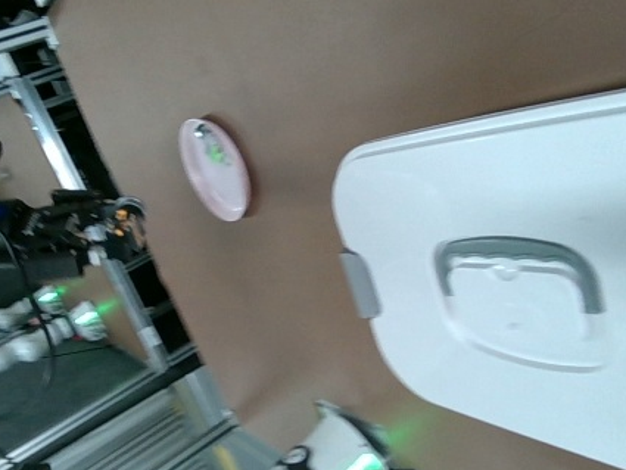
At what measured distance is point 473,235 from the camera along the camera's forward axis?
1.274 ft

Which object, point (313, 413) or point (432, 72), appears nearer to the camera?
point (432, 72)

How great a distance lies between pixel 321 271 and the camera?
2.835 ft

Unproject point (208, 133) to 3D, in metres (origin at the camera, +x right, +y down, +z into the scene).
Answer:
(-0.168, -0.161, 0.910)

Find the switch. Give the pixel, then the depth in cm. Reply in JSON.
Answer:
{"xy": [121, 218], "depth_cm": 51.6}

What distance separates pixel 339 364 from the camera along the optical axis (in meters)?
0.96

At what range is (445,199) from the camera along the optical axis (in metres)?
0.39

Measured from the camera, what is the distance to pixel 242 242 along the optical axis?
1.03m

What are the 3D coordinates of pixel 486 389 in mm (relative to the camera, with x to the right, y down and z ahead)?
(133, 120, 445)

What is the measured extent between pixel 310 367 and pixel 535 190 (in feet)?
2.53

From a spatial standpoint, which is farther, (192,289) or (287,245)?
(192,289)

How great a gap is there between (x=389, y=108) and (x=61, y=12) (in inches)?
36.24

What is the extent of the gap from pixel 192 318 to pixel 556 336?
3.989ft

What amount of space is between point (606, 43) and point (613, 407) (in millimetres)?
252

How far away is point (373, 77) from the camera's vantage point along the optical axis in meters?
0.61

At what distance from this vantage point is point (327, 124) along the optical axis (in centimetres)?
70.1

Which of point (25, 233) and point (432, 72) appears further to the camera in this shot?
point (432, 72)

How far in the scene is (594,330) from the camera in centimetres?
34.9
